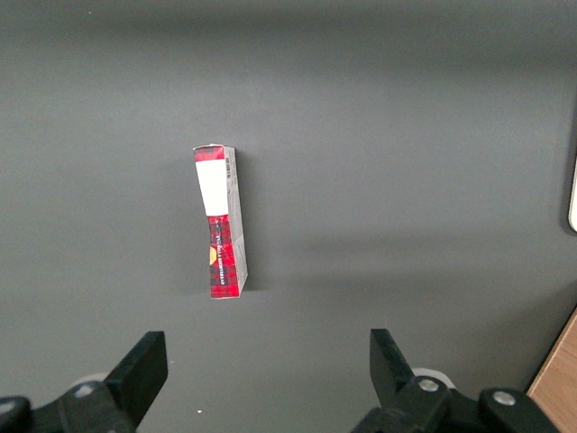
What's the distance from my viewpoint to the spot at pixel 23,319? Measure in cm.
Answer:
57.3 cm
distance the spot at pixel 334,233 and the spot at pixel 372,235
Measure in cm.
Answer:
6.0 cm
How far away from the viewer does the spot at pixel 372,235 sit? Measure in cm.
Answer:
54.7 cm
